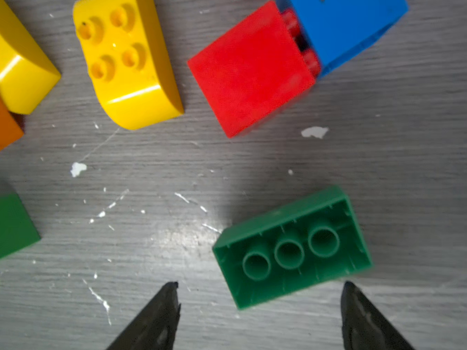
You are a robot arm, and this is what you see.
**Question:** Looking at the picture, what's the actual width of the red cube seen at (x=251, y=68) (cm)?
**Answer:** Just about 3.7 centimeters.

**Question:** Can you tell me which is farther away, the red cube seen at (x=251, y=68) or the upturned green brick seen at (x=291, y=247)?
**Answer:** The upturned green brick is the farther one.

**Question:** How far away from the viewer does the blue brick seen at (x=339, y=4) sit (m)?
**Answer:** 0.078 meters or so.

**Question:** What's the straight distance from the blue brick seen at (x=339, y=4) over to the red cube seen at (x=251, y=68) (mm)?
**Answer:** The distance is about 35 millimeters.

